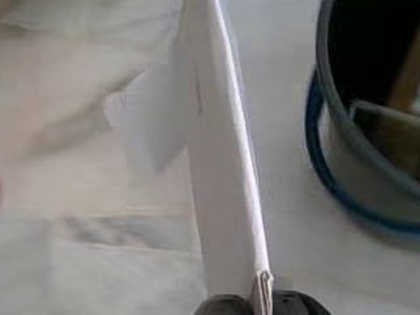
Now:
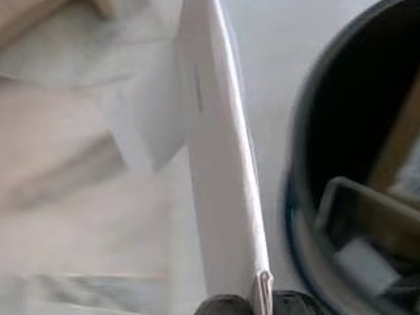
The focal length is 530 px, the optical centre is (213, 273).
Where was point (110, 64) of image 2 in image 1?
[127, 10]
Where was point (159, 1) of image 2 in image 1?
out of view
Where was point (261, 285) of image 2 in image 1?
on the gripper
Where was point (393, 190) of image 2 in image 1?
[414, 107]
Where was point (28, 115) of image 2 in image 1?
[47, 64]
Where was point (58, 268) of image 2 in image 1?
[82, 209]
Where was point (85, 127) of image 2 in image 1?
[104, 72]
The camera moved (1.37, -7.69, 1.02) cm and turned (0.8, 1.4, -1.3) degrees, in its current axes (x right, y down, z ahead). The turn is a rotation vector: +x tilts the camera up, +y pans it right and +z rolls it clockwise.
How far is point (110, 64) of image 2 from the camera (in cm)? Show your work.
In image 1: (127, 10)
Lens distortion: small
Without the rotation = (127, 10) rotated by (-0.8, -1.4, 1.3) degrees = (120, 16)
Disparity in y = 16 - 64 = -48 px
Pixels from centre = 16 - 273 = -257 px
Depth = (focal length × move down - pixels from centre × move ahead) / disparity = (530 × (-7.69) - (-257) × 1.02) / (-48) = (-4075.7 - (-262.14)) / (-48) = -3813.56 / (-48) = 79.4 cm
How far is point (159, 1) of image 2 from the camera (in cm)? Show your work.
In image 1: out of view, so can't triangulate
Depth by eye ≈ 77.6 cm
